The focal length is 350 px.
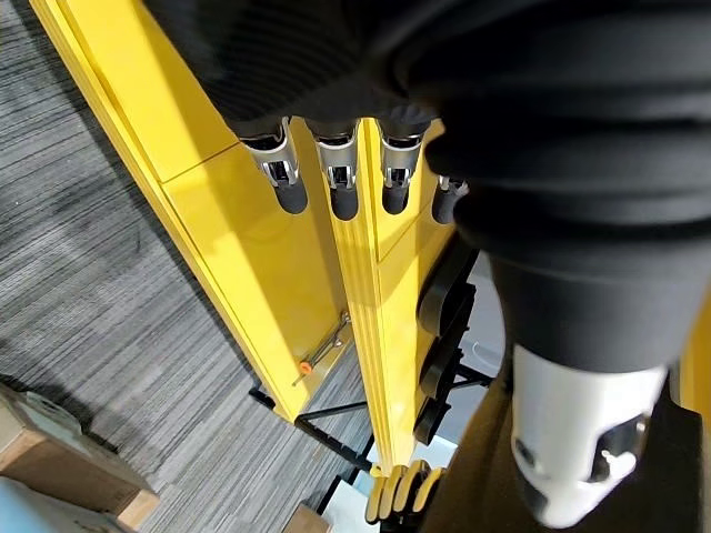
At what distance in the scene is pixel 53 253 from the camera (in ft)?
1.90

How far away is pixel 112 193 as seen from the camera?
63.5cm

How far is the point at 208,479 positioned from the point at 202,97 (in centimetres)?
99.5

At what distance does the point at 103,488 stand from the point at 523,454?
766mm

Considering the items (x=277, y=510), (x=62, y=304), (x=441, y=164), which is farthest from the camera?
(x=277, y=510)

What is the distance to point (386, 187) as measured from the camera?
184mm

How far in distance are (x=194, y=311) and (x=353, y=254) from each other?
653mm

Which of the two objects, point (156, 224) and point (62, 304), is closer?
point (62, 304)

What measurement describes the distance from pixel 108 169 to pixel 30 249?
18.0 centimetres

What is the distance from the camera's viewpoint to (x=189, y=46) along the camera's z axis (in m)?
0.07

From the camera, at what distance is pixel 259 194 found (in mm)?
641

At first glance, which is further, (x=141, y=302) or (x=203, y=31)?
(x=141, y=302)

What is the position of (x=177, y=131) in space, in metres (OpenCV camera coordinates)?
(-0.262, -0.219, 0.493)

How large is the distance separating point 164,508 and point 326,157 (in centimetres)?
109.8

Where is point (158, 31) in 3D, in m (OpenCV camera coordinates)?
(-0.259, -0.323, 0.440)

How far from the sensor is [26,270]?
552 millimetres

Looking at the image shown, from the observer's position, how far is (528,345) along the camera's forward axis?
69mm

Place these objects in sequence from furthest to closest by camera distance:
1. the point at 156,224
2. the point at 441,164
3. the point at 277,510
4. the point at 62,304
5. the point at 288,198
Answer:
the point at 277,510, the point at 156,224, the point at 62,304, the point at 288,198, the point at 441,164

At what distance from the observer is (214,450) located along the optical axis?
39.69 inches

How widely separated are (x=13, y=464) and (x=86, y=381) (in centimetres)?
22.6

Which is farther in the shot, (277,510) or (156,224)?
(277,510)

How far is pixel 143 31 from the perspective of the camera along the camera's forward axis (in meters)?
0.42

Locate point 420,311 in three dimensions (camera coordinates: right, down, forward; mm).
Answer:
(80, 35, 487)
